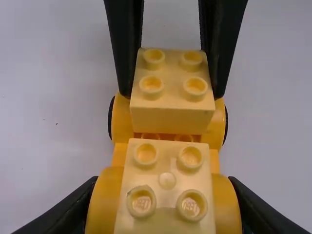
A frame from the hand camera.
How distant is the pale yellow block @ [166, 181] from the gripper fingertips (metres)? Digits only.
0.033

